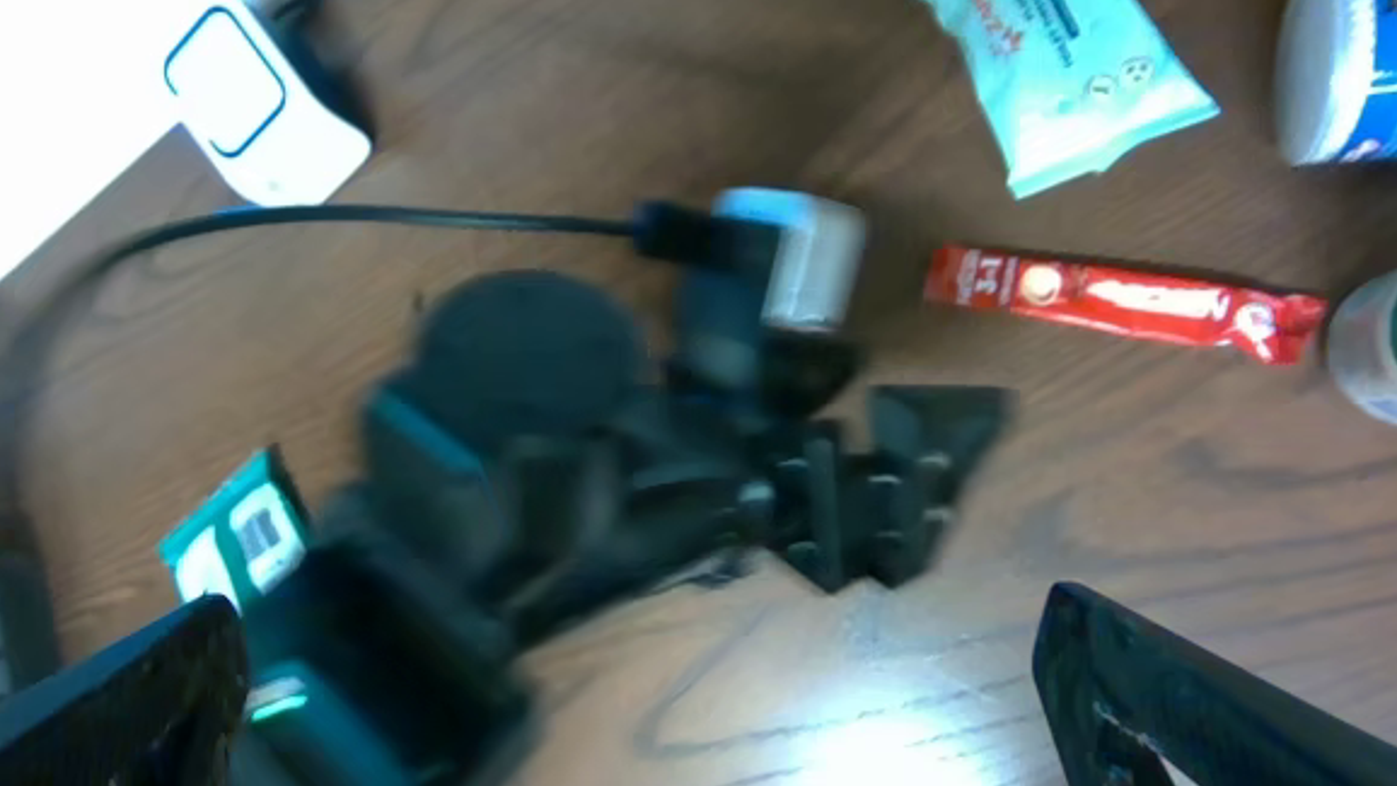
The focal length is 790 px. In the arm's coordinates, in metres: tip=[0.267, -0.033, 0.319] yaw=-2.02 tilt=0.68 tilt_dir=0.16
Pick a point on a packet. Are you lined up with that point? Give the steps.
Packet: pixel (1086, 88)
Going straight down, the gripper lands at: (853, 536)
Offset right in the picture: about 0.088 m
Offset up in the picture: about 0.193 m
Picture right, in the arm's axes = (cos(yaw), sin(yaw)) = (cos(-2.02), sin(-2.02)) = (-0.434, -0.901)
Picture up, in the arm's axes = (-sin(yaw), cos(yaw)) = (0.901, -0.434)
Move = offset right * picture right + offset up * picture up = 0.088 * (-0.434, -0.901) + 0.193 * (0.901, -0.434) = (0.136, -0.163) m
Goal = tip + move = (0.267, -0.033) + (0.136, -0.163) = (0.403, -0.196) m
Distance to move = sqrt(0.136^2 + (-0.163)^2) = 0.212 m
Lined up (within 0.02 m)? 0.212 >= 0.02, so no
